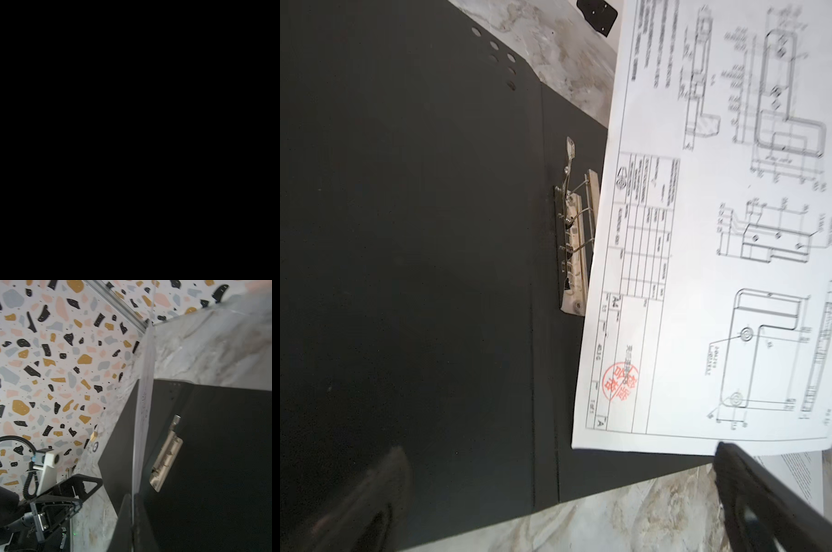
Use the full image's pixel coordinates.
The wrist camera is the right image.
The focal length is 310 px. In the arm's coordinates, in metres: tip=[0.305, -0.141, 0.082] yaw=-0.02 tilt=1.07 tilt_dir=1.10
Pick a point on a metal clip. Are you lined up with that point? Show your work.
Metal clip: at (576, 240)
Going straight down, the gripper lands at: (469, 462)
Offset right in the image ≈ 0.067 m
Offset up in the image ≈ 0.138 m
Image right, in the arm's axes = (cos(yaw), sin(yaw)) = (cos(-0.02), sin(-0.02)) = (1.000, -0.020)
Image up, in the arm's axes = (-sin(yaw), cos(yaw)) = (0.020, 1.000)
Move = offset right × image right + offset up × image up = 0.067 × (1.000, -0.020) + 0.138 × (0.020, 1.000) = (0.070, 0.137) m
Goal = tip + move = (0.305, -0.141) + (0.070, 0.137) = (0.375, -0.004) m
Length of the move = √(0.070² + 0.137²) = 0.154 m
Lined up (within 0.02 m)? 0.154 ≥ 0.02, so no
